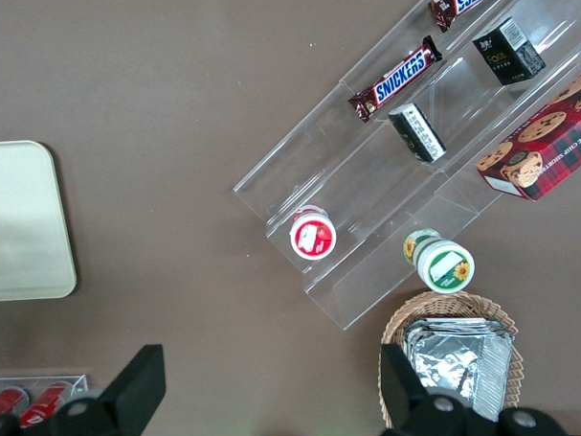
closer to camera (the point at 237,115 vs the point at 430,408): the point at 430,408
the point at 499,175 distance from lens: 38.4 cm
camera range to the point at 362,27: 53.3 cm
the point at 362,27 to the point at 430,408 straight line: 54.2 cm
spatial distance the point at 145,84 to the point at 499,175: 47.6 cm
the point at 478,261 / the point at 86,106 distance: 64.0 cm
